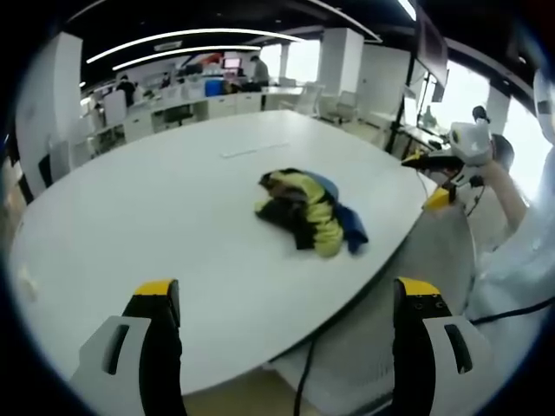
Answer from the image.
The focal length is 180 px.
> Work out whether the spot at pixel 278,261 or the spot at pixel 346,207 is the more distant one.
the spot at pixel 346,207
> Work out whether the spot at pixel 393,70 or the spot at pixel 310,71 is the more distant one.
the spot at pixel 310,71
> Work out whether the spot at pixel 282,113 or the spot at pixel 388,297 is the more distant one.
the spot at pixel 282,113
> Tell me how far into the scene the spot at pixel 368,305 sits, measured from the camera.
about 258 mm
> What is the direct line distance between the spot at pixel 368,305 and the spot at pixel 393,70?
about 5319 mm
